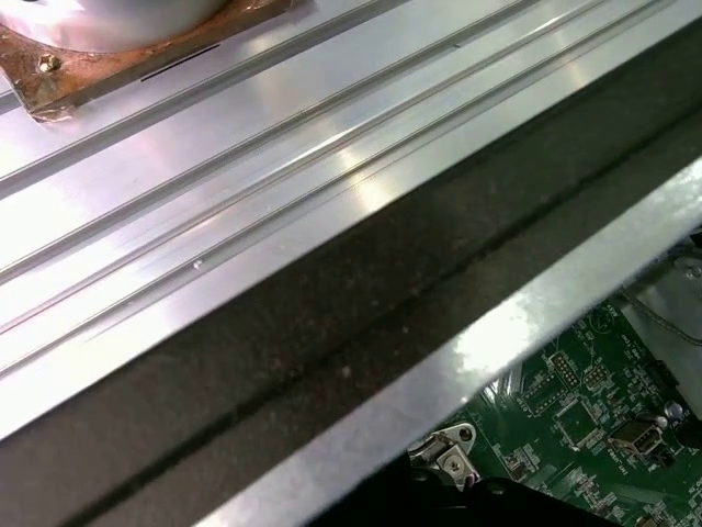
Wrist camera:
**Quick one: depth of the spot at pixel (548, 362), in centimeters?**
~19.4 cm.

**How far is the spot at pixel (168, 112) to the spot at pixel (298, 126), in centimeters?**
~6.6 cm.

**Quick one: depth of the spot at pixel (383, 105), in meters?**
~0.233 m.

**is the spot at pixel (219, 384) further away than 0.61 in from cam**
Yep.

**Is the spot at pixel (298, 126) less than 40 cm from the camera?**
Yep.

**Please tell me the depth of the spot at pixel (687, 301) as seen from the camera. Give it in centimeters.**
~22.4 cm.

